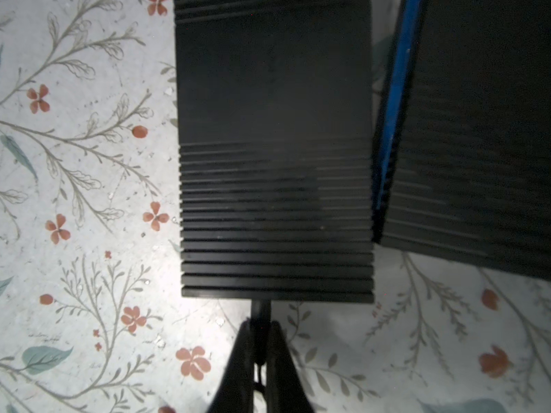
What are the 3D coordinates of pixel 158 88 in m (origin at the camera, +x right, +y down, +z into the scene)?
(-0.055, -0.052, 0.104)

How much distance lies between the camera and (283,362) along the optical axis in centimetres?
7.2

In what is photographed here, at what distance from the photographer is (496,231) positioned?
0.246 feet

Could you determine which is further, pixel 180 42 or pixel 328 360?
pixel 328 360

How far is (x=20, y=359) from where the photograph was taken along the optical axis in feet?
0.39

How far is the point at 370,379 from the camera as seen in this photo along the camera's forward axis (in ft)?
0.35

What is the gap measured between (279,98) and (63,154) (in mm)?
112

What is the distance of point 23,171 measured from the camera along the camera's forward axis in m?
0.11

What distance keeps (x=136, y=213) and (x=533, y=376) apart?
0.593 feet

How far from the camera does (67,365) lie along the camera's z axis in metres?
0.12

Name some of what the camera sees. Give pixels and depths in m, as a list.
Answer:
- ribbed blk switch box (275, 143): 0.079 m

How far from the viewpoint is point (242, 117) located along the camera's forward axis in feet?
0.26

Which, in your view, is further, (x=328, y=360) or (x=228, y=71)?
(x=328, y=360)

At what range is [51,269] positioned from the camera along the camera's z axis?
11.4cm

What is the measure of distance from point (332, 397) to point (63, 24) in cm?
20.9

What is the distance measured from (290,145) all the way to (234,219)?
0.03 metres

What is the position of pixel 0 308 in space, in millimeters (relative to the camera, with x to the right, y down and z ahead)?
(-150, 52, 118)
